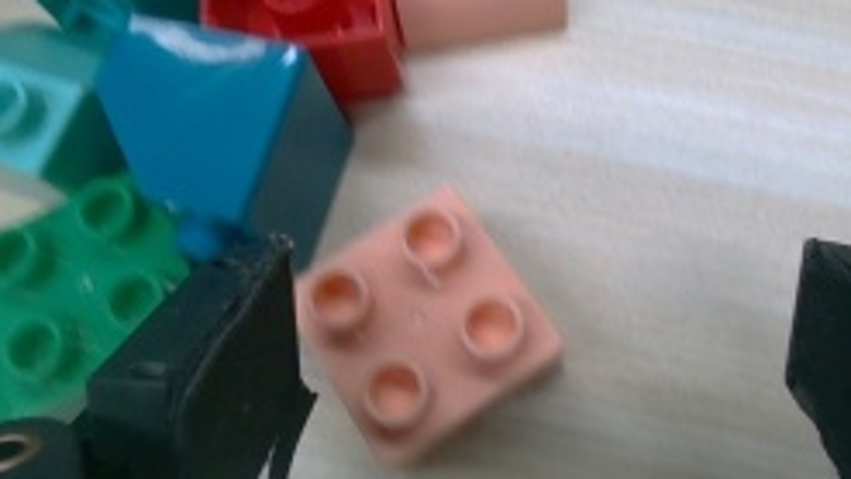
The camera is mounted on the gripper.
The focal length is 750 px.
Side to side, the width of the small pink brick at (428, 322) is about 3.3 cm.
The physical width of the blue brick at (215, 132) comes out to 4.0 cm.
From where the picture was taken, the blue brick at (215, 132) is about 11.1 cm away.
